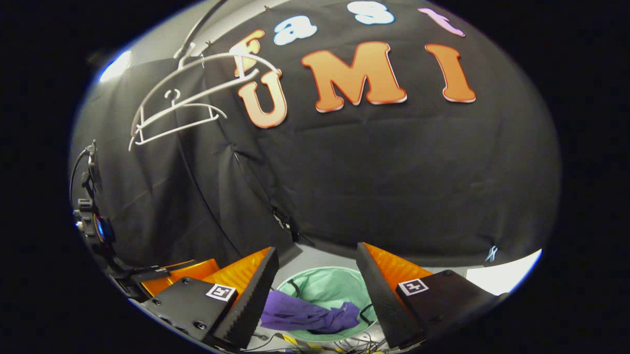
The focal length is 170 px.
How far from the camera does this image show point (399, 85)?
0.478 meters

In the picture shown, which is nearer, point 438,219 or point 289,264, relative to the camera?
point 438,219

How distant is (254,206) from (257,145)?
19.29 inches

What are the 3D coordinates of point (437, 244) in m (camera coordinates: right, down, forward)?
(0.656, 0.405, 0.649)

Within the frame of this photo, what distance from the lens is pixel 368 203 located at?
773 mm

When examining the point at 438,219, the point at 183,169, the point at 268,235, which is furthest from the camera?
the point at 268,235

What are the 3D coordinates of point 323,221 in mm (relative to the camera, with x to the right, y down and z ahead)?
(50, 311, 986)

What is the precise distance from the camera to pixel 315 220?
1020mm

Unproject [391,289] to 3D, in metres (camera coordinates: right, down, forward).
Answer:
(0.045, 0.075, 0.070)

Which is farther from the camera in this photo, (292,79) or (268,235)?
(268,235)

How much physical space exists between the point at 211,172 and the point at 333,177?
797 mm

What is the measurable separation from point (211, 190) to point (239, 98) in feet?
2.283

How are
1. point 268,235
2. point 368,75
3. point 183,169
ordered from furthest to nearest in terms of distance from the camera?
1. point 268,235
2. point 183,169
3. point 368,75

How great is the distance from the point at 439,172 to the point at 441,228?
0.330 m

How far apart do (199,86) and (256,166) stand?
33.53 inches

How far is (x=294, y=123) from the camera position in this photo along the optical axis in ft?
2.508

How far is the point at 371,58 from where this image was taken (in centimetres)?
45.8

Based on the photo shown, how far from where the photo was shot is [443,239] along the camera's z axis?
2.036 ft

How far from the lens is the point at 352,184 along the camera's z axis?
0.773m

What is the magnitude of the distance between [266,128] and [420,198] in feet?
2.846

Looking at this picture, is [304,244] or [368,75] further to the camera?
[304,244]

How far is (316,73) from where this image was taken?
581mm

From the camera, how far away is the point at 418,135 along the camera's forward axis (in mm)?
536
